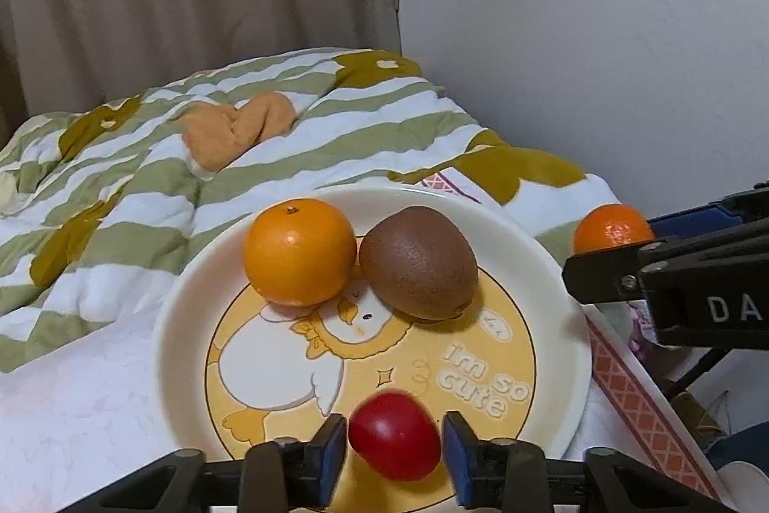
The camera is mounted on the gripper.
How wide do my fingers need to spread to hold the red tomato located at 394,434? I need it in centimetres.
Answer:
About 3.3cm
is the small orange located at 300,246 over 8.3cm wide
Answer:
No
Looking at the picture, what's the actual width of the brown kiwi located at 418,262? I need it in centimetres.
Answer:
About 5.1cm
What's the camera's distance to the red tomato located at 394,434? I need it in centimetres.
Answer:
About 14.1cm
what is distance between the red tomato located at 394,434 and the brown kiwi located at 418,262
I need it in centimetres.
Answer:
About 9.3cm
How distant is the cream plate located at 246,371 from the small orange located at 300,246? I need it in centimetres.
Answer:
About 6.6cm
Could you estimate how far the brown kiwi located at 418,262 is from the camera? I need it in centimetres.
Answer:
About 20.9cm
